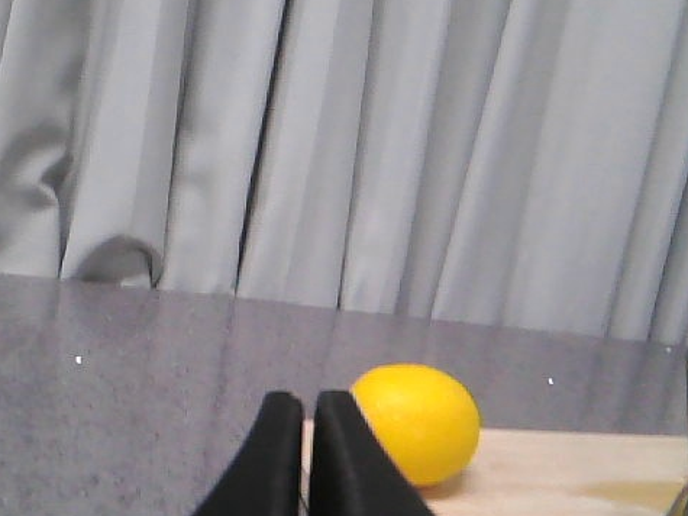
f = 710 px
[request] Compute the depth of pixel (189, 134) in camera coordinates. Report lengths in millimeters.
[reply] 734mm
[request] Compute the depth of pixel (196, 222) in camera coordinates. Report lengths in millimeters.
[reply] 740mm
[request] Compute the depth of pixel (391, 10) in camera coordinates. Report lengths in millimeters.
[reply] 764mm
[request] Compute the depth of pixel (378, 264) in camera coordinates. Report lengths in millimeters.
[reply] 810mm
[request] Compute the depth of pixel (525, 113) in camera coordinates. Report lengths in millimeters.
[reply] 825mm
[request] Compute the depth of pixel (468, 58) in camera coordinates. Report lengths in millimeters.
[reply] 801mm
